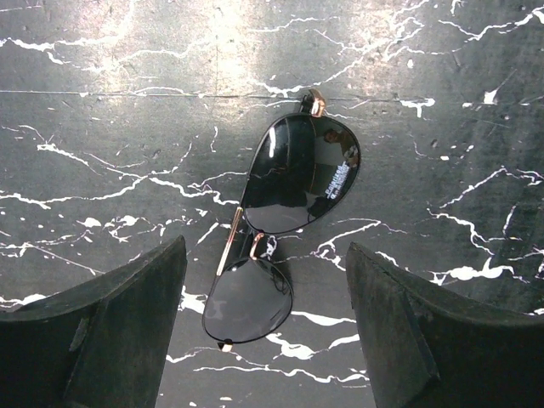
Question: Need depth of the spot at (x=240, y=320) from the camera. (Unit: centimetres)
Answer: 20.5 centimetres

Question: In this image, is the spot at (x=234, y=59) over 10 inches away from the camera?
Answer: no

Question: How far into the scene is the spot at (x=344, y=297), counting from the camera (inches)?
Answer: 7.8 inches

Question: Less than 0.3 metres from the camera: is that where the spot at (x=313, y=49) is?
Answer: yes

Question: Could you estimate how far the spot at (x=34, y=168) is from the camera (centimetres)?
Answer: 17.9 centimetres

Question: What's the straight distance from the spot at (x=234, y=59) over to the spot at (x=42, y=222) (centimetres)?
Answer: 14.2 centimetres

